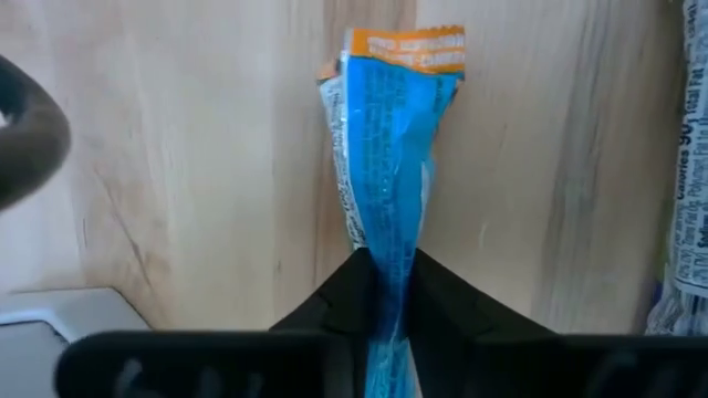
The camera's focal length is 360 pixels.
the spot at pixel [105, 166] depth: 13.2 centimetres
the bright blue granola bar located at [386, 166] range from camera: 8.8 centimetres
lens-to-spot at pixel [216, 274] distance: 13.2 centimetres
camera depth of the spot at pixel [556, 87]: 9.6 centimetres
